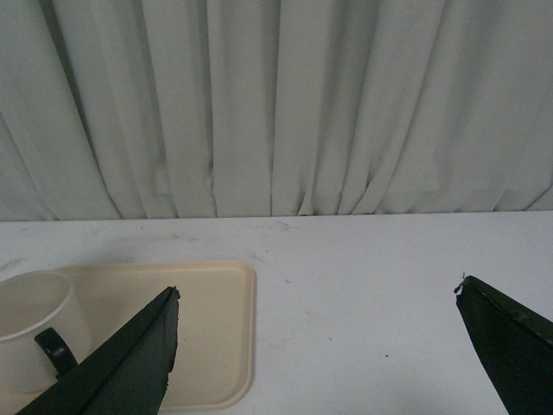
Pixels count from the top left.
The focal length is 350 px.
Input: Operator question: how far should I jog the arm left/right and up/down to center on the plate seen at (x=199, y=319) (centimetres)? Roughly is fine. Number only. Positive means right and up.
Output: -11, -26
Input: If the gripper moves 35 cm in the direction it points, is it still short of the plate seen at (x=199, y=319), or not?
Output: No
Input: As viewed from the wrist camera, by how much is the mug seen at (x=34, y=312) above or below the gripper's line (centimetres)? Roughly is fine. Number only. Positive means up.
Output: -23
Input: sideways offset the mug seen at (x=34, y=312) vs gripper
Give it in centimetres. Roughly is fine. Number only. Use signs: + is right.
Output: -29
Input: Please estimate how far the mug seen at (x=34, y=312) lies ahead of the gripper tips along its pointing axis. Give it in centimetres. Roughly is fine. Number only.
Output: 20
